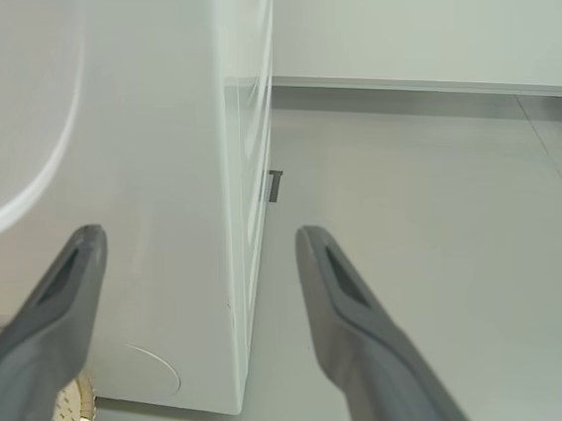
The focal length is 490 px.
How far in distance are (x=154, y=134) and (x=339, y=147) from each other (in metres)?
0.635

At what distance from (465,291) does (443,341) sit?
0.283 ft

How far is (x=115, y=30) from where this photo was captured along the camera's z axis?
0.225 meters

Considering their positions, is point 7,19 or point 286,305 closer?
point 7,19

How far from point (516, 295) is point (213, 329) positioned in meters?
0.423

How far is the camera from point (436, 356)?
1.853 ft

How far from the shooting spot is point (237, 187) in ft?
1.068

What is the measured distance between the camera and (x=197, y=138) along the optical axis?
0.264m

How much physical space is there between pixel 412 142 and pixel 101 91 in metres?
0.718

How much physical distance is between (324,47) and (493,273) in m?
0.439

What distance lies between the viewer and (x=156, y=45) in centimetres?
23.0

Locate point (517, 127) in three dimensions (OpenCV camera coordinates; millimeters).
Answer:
(401, -143, 944)

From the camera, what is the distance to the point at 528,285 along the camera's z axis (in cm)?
65.6

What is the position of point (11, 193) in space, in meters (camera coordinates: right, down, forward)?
(-0.182, -0.013, 0.303)

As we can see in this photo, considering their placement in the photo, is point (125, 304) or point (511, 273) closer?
point (125, 304)

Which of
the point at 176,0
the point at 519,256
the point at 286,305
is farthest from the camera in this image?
the point at 519,256

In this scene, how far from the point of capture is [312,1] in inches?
31.46

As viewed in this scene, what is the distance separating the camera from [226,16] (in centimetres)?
24.0

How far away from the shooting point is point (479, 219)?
74.6 cm

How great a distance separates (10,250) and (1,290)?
0.181 feet

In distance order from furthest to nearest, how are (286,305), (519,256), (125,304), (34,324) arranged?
(519,256)
(286,305)
(125,304)
(34,324)

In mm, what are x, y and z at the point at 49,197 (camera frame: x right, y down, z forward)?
(-147, -9, 289)

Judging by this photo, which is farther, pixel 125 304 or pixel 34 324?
pixel 125 304
